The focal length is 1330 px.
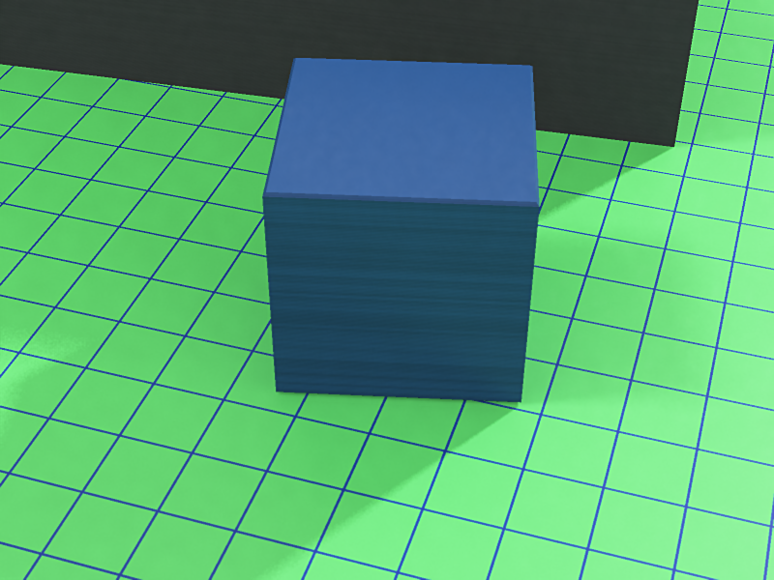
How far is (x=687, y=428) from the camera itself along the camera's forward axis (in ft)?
1.093

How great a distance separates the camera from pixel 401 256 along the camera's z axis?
1.022 feet

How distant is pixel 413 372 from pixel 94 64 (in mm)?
195

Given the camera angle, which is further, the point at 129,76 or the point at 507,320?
the point at 129,76

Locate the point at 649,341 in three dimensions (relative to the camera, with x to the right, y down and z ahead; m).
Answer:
(0.071, 0.014, 0.358)

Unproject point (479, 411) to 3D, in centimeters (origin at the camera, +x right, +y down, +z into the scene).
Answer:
(2.3, 3.1, 33.8)

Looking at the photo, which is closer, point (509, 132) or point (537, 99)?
point (509, 132)

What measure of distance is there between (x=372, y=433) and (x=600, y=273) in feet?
0.299

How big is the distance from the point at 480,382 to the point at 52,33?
216 mm

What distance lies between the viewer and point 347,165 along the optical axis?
1.021 ft

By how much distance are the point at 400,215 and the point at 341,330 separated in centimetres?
3.8

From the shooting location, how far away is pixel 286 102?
1.092 feet

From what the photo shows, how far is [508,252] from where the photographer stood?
309 millimetres

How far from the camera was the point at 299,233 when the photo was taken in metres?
0.309

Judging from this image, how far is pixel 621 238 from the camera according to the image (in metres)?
0.394

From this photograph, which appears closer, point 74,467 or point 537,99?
point 74,467

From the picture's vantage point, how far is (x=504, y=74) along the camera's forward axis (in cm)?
34.4

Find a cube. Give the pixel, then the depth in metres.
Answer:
[402,229], 0.306 metres
